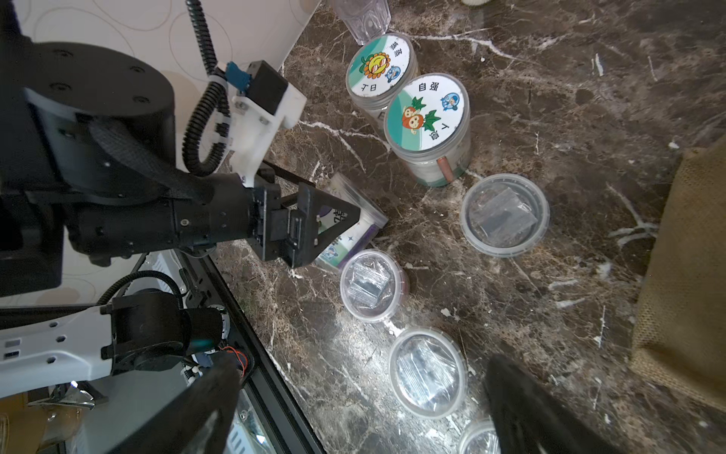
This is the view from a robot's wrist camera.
**Depth comparison between the point at column 465, row 158 and the short jars located at column 428, row 373: which is farther?
A) the short jars located at column 428, row 373 B) the point at column 465, row 158**
B

**please estimate depth for the point at column 580, row 182
A) 0.255 m B) 0.172 m**
A

**Quick one: depth of the point at column 536, row 216?
A) 0.211 m B) 0.147 m C) 0.102 m**
A

**Not the pixel distance, the real one: how far is the short jars located at column 428, row 373 from the point at column 223, row 128?
A) 0.131 m B) 0.496 m C) 0.255 m**
C

**What's the depth of the point at column 425, row 122 in this frame?
A) 0.638 m B) 0.398 m C) 0.155 m D) 0.248 m**
D

**i need the depth for the point at column 619, row 431
A) 0.624 m B) 0.206 m C) 0.358 m**
B

**distance from camera to the point at column 223, row 128?
A) 0.838 m B) 0.196 m C) 0.406 m D) 0.095 m**
B

